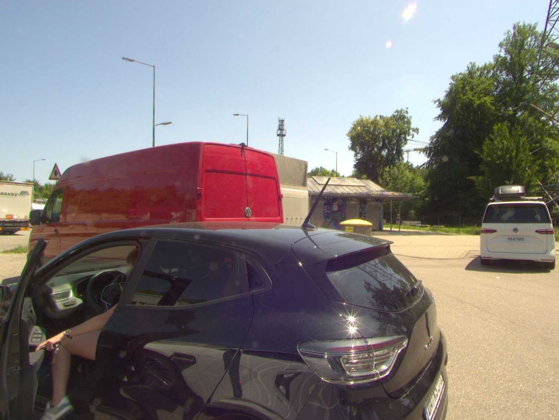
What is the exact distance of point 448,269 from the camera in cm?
1007

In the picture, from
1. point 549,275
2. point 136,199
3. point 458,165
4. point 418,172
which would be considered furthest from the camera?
point 418,172

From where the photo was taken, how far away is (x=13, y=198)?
2988 cm

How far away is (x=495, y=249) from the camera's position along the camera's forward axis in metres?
9.76

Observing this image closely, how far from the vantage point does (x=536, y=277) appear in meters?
8.45

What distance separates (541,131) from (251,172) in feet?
154

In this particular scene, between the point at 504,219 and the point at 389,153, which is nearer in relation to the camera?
the point at 504,219

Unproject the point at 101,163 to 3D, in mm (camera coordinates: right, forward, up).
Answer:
(-3192, 6868, 809)

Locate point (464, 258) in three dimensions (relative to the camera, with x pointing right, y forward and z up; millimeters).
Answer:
(6526, 12342, -1648)

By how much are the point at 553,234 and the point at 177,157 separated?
9.62 m

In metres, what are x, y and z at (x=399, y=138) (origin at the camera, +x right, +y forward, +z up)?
(20.81, 61.80, 11.93)

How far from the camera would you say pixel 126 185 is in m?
6.14

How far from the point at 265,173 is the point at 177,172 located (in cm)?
140

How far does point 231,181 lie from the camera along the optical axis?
17.8ft

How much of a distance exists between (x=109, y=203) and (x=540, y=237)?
33.5ft

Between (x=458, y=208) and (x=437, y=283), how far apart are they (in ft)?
154

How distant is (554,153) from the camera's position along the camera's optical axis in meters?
45.3

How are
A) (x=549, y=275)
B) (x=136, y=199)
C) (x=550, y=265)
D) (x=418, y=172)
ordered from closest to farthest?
(x=136, y=199) < (x=549, y=275) < (x=550, y=265) < (x=418, y=172)

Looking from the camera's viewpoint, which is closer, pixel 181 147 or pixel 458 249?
pixel 181 147

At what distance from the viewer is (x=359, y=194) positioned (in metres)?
27.9

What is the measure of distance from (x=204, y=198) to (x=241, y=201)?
0.65m

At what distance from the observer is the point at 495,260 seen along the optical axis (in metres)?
9.69

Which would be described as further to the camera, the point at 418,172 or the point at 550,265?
the point at 418,172
